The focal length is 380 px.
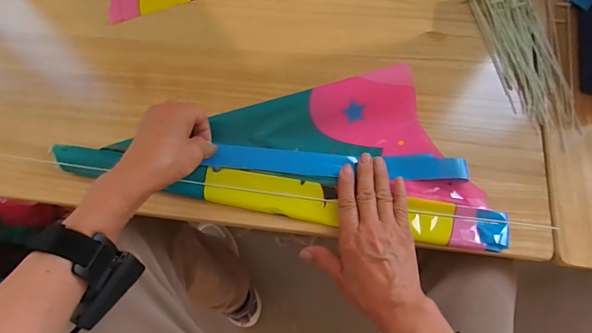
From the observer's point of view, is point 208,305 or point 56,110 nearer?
point 56,110

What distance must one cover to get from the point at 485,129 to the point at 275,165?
27.1cm

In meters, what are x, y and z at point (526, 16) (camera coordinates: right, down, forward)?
(0.315, -0.204, 0.520)

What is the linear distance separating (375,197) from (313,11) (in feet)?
0.945

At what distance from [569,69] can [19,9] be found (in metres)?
0.738

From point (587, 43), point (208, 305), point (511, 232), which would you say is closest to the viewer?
point (511, 232)

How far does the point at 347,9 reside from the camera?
0.539 metres

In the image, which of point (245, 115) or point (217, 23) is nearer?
point (245, 115)

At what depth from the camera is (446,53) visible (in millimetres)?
515

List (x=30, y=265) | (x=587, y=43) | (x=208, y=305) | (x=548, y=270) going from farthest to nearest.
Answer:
1. (x=548, y=270)
2. (x=208, y=305)
3. (x=587, y=43)
4. (x=30, y=265)

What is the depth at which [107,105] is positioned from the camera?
19.54 inches

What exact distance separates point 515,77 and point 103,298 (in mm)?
535

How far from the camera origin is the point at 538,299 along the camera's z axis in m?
0.867

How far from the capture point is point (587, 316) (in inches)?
35.77

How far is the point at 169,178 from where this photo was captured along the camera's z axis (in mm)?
362

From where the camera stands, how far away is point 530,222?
43.8 cm

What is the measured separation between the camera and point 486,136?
482 millimetres

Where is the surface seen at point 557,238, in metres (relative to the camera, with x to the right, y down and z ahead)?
(0.292, 0.080, 0.426)

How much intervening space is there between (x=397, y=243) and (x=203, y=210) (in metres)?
0.217

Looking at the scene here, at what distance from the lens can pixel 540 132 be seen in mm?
473

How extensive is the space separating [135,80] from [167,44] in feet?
0.220

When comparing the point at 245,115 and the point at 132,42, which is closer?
the point at 245,115

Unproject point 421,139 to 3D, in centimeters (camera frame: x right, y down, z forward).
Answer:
(15.3, -3.3, 46.2)
